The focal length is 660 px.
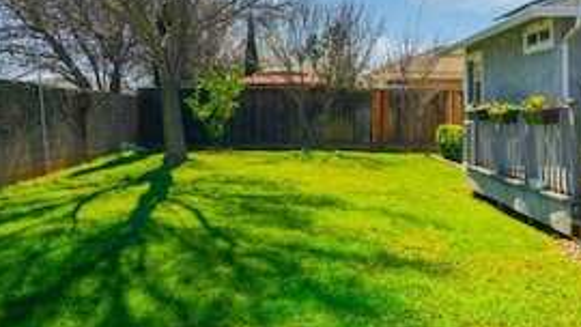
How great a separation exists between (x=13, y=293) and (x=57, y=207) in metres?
3.70

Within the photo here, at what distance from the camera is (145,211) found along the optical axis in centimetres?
793

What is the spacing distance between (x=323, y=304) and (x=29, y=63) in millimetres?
19578

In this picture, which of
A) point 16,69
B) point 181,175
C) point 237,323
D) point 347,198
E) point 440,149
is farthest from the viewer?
point 16,69

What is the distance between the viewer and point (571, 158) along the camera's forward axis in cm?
650

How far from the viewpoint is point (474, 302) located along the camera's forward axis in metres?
4.40

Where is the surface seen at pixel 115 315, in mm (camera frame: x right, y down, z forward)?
(-1084, 926, 4231)

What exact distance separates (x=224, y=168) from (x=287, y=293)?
8.48 metres

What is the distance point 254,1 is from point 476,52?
5.72 m

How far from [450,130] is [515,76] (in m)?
2.85

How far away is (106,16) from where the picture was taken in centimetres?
1394

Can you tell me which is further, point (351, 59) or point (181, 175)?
point (351, 59)

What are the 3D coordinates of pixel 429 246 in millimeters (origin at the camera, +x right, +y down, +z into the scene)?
(1265, 738, 6093)

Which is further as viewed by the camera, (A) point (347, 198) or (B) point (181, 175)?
(B) point (181, 175)

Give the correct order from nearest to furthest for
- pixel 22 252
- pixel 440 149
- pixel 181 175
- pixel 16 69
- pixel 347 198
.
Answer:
pixel 22 252, pixel 347 198, pixel 181 175, pixel 440 149, pixel 16 69

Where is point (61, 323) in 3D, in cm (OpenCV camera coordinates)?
(-136, 94, 406)

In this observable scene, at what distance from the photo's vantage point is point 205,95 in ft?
60.9

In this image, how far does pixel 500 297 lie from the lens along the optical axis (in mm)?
4499

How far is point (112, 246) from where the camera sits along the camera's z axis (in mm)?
6041

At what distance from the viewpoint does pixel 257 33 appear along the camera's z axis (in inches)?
885

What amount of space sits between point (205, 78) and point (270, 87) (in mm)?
3040

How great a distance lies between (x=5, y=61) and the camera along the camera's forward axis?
21.3 m

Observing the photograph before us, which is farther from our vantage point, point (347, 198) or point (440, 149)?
point (440, 149)
